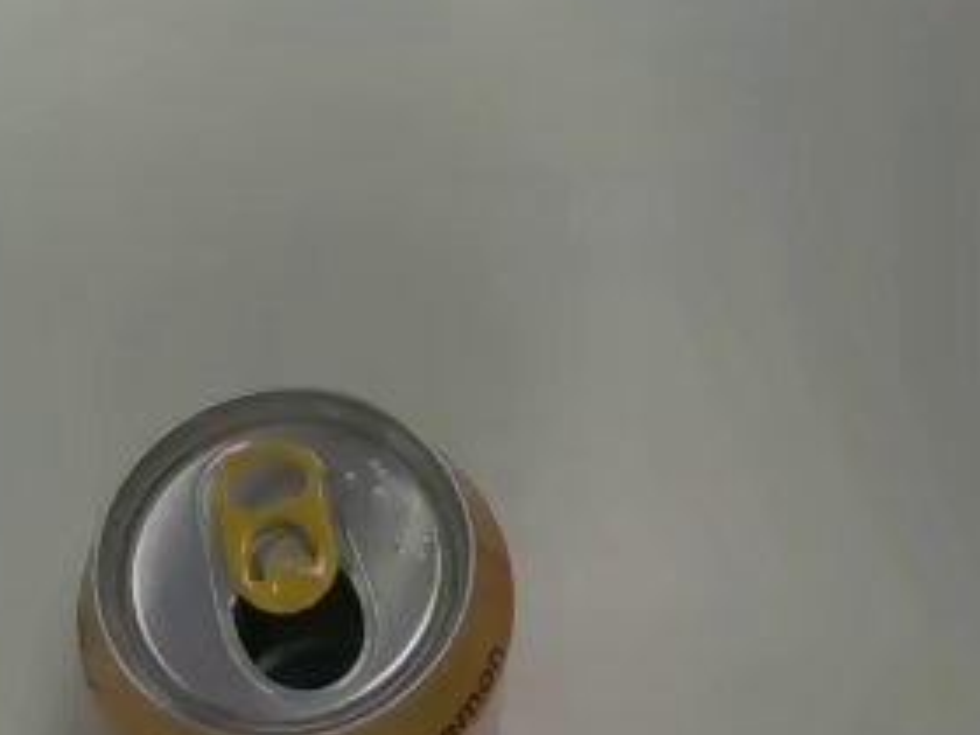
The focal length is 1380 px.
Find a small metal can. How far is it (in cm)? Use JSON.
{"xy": [323, 642], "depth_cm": 19.4}
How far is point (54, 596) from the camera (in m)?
0.332
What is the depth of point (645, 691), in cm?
31.5
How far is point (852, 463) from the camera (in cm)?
34.0
